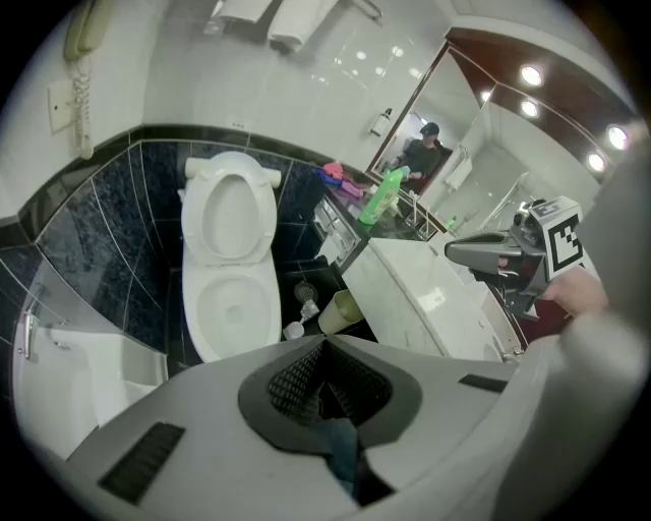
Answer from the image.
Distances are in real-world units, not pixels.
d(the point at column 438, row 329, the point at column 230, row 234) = 0.82 m.
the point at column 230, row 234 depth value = 0.58 m.
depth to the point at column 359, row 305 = 0.56 m.
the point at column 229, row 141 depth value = 0.49 m.
